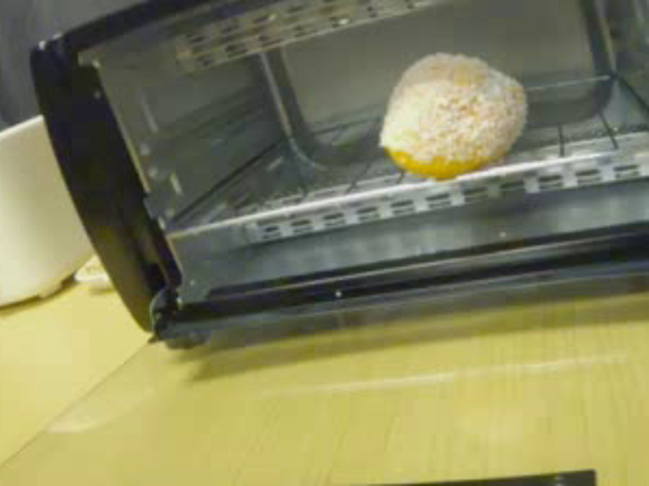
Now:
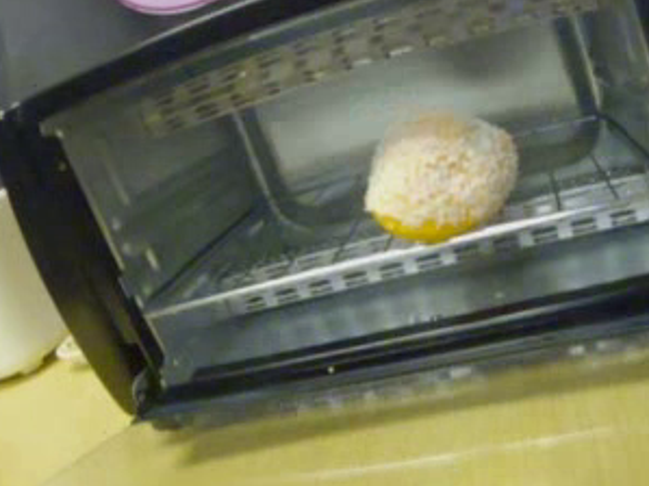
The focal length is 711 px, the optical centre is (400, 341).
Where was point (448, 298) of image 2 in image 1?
[453, 234]
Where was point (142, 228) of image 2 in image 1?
[168, 155]
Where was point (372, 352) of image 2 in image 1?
[378, 279]
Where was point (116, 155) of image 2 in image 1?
[147, 87]
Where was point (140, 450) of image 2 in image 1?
[154, 367]
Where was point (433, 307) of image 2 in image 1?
[438, 241]
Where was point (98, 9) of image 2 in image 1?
out of view
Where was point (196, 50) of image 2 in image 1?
out of view
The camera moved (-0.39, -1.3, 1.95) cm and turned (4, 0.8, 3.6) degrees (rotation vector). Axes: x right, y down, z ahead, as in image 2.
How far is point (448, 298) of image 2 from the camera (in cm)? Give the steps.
In image 1: (453, 234)
Lens distortion: too large to triangulate
Depth by eye ≈ 33.0 cm
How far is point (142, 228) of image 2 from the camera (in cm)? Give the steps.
In image 1: (168, 155)
Lens distortion: too large to triangulate
Depth by eye ≈ 32.9 cm
